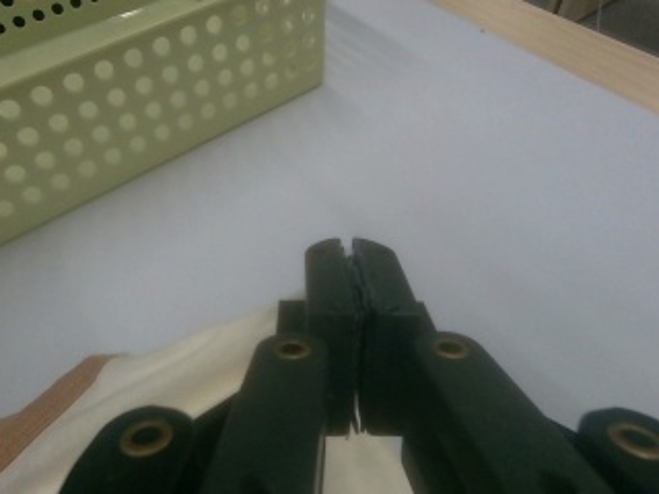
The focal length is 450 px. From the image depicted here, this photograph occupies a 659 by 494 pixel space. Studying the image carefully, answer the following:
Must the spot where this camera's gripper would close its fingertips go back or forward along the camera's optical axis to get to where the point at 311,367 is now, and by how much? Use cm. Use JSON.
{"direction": "back", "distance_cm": 4.6}

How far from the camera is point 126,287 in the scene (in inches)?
8.50

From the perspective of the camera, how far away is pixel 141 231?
23.6 cm

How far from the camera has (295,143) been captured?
27.4 cm

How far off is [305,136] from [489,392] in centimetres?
23.6

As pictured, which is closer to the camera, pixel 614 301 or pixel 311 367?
pixel 311 367

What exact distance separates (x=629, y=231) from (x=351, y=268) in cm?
19.8

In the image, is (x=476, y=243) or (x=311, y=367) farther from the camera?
(x=476, y=243)

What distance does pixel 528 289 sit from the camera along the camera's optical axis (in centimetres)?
21.2

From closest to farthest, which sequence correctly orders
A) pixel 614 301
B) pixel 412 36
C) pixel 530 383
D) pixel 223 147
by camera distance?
pixel 530 383 < pixel 614 301 < pixel 223 147 < pixel 412 36

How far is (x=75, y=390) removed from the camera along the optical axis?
0.609 ft

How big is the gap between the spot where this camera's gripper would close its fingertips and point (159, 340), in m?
0.123

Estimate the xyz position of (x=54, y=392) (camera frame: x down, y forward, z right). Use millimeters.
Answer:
(62, 185, -118)

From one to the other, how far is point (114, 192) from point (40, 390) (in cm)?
11.6

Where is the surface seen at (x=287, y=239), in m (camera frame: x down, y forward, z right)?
(-0.004, 0.231, -0.022)

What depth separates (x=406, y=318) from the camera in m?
0.078

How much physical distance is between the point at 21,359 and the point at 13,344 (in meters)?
0.010

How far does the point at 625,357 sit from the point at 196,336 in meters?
0.183

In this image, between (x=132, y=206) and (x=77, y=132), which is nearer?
(x=77, y=132)

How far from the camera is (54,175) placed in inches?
8.82

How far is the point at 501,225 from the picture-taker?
0.234m

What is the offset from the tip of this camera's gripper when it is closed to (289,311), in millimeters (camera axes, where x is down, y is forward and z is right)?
(6, -25, -11)

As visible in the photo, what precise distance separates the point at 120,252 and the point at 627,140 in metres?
0.293

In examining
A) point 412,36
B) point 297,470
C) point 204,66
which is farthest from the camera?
point 412,36

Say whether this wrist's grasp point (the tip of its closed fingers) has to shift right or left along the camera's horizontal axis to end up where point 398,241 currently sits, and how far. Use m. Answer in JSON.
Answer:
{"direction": "right", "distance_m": 0.032}

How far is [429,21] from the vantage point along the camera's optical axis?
355mm

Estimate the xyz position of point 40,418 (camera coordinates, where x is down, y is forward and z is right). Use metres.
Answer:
(0.071, 0.178, -0.120)
